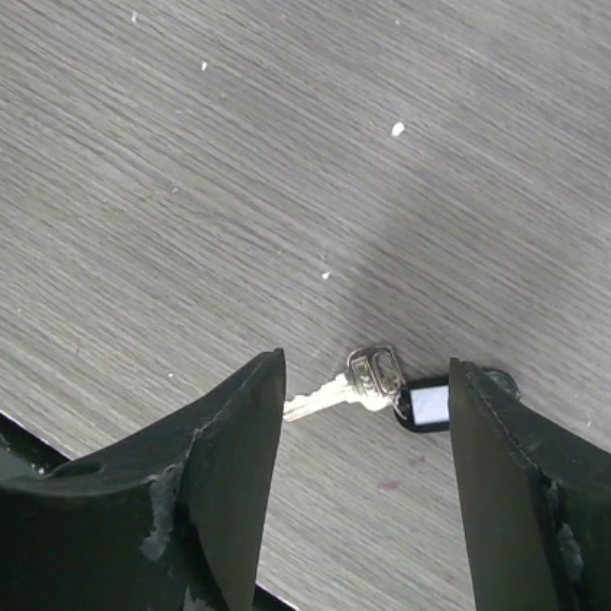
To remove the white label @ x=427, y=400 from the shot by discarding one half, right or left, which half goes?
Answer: right
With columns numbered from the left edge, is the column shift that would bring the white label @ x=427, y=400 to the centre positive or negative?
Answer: negative
